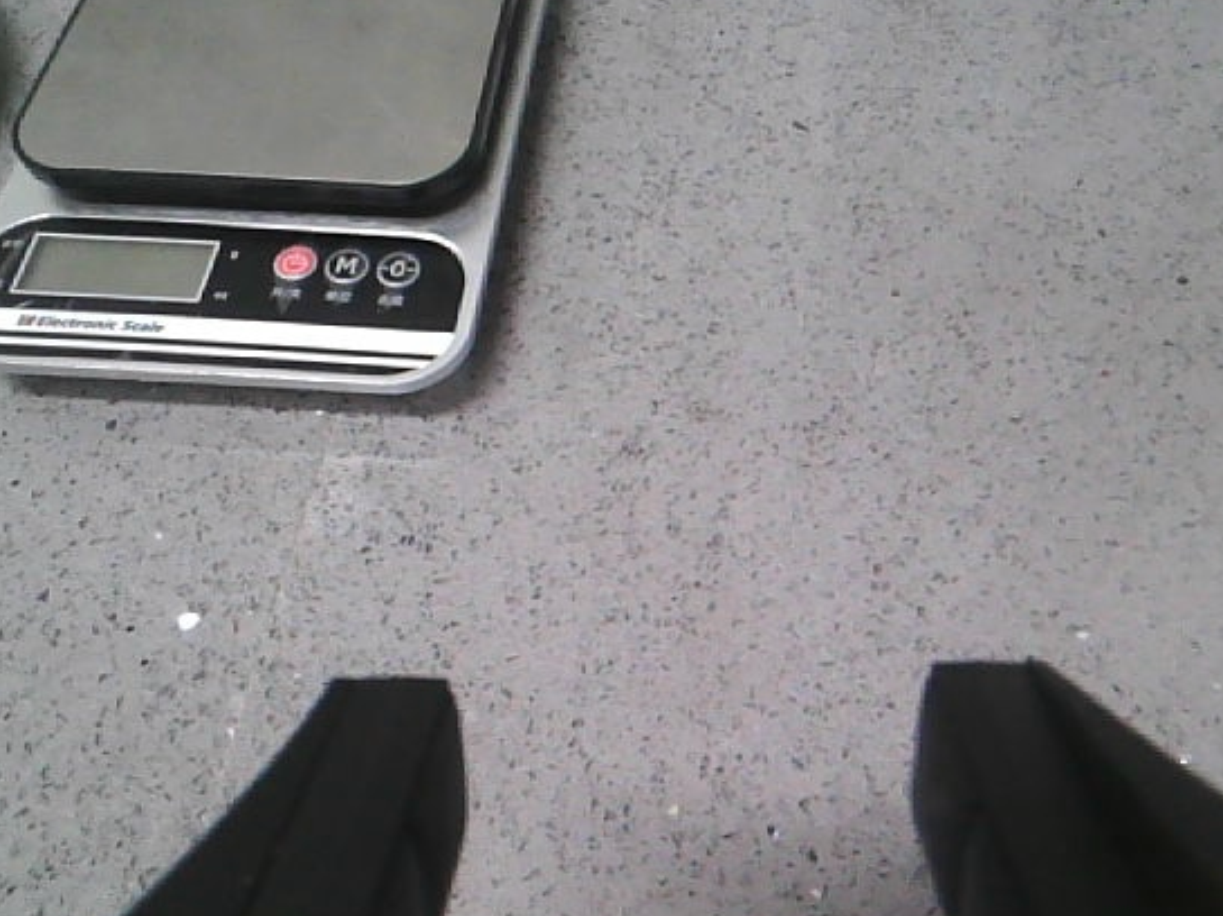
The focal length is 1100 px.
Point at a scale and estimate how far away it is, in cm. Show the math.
Position in the image: (263, 138)
Opposite edges: (14, 141), (511, 168)
Size in pixels = √((511 - 14)² + (168 - 141)²) = 498 px
True size ≈ 14.1 cm
Distance = focal length × true size / size in pixels = 1100 × 14.1 / 498 = 31.1 cm
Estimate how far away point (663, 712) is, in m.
0.265
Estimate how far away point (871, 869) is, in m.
0.246
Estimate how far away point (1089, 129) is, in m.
0.363
